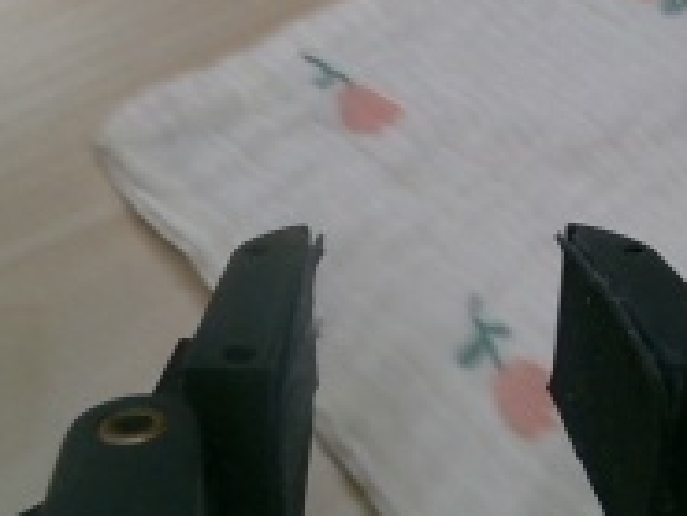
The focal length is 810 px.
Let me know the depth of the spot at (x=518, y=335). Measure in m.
About 0.164 meters

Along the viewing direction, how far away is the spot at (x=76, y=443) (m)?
About 0.067 meters

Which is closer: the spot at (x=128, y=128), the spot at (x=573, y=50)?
The spot at (x=128, y=128)

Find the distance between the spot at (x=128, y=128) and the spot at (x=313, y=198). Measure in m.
About 0.044 meters

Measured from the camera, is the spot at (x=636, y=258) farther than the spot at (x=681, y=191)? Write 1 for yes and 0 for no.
0

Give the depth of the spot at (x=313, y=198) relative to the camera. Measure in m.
About 0.176 meters

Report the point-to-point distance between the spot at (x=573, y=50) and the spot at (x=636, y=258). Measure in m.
About 0.140 meters

